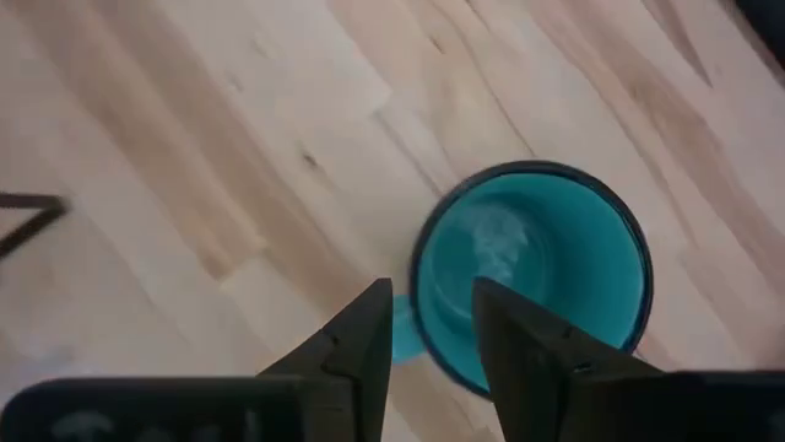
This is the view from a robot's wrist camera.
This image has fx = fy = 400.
- Please estimate how far the teal-green mug @ (526,283) lies ahead of the gripper tips along its pointing axis. In cm, please.
- 14.3 centimeters
- Does the teal-green mug @ (526,283) lie left or right of the jaws?
- Right
